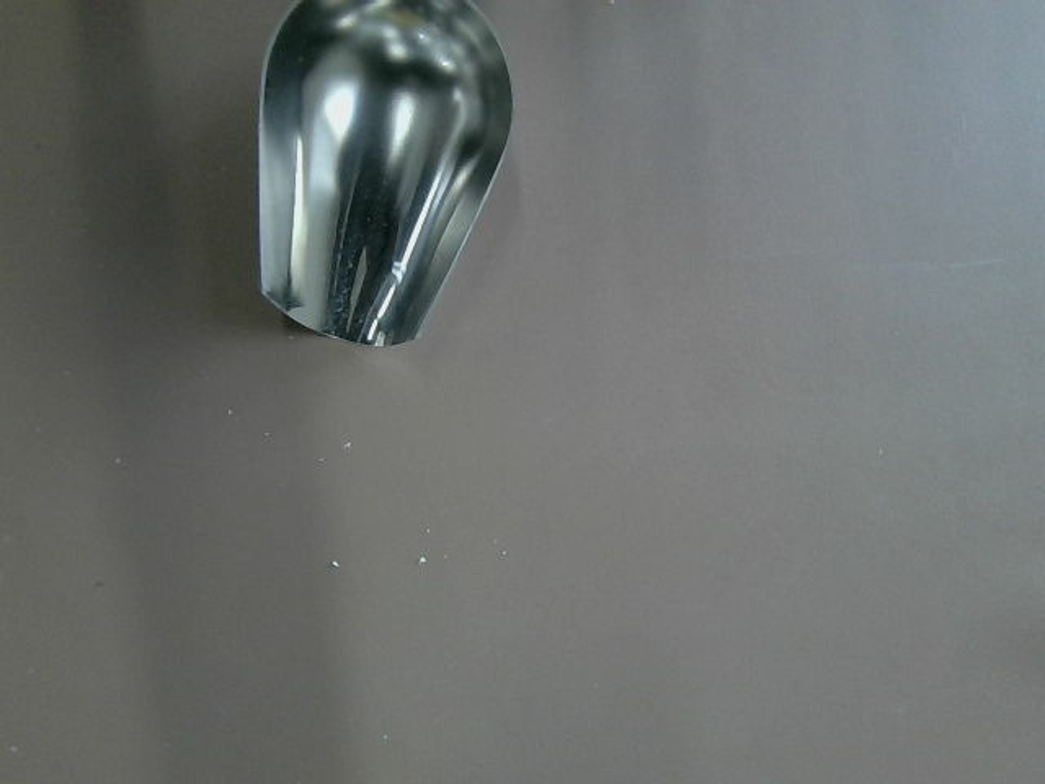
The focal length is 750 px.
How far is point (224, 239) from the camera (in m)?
0.330
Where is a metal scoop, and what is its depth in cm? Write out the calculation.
Pixel: (386, 93)
Edge pixels: (260, 173), (493, 173)
Size in the image = 493 − 260 = 233 px
Physical size ≈ 9.2 cm
Depth = focal length × physical size / size in the image = 750 × 9.2 / 233 = 29.6 cm
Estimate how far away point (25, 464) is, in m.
0.334
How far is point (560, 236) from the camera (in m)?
0.339
